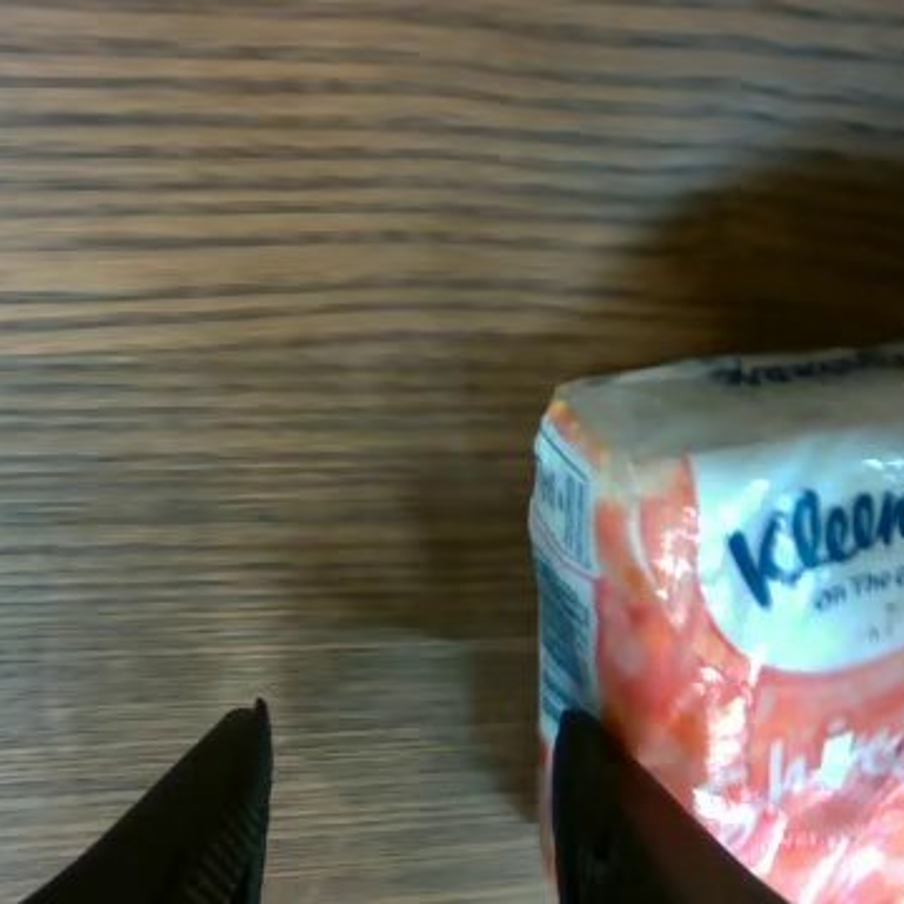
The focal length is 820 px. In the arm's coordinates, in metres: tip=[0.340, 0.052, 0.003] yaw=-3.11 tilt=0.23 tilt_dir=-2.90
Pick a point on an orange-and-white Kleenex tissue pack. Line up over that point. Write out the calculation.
Orange-and-white Kleenex tissue pack: pixel (797, 603)
Spot straight below the gripper: (387, 676)
Gap right in the image ≈ 0.036 m
Gap up in the image ≈ 0.025 m
Image right, in the arm's axes = (cos(yaw), sin(yaw)) = (cos(-3.11), sin(-3.11)) = (-1.000, -0.032)
Image up, in the arm's axes = (-sin(yaw), cos(yaw)) = (0.032, -1.000)
Move = gap right * image right + gap up * image up = 0.036 * (-1.000, -0.032) + 0.025 * (0.032, -1.000) = (-0.035, -0.026) m
Goal = tip + move = (0.340, 0.052) + (-0.035, -0.026) = (0.305, 0.026) m
Length of the move = sqrt((-0.035)^2 + (-0.026)^2) = 0.044 m
Already lined up (within 0.02 m)? 0.044 >= 0.02, so no
